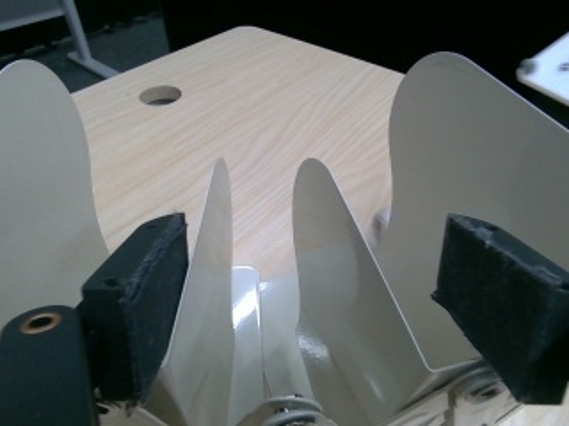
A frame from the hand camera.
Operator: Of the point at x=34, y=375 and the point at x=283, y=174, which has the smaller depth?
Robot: The point at x=34, y=375, by the look of it.
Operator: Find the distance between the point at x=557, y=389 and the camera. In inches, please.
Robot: 2.7 in or so.
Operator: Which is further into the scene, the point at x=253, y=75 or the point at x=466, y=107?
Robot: Probably the point at x=253, y=75.
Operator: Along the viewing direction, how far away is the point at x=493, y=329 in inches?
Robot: Estimated at 3.1 in.
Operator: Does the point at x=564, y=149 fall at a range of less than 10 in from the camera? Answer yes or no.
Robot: yes
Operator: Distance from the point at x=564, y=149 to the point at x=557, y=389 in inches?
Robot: 3.0 in
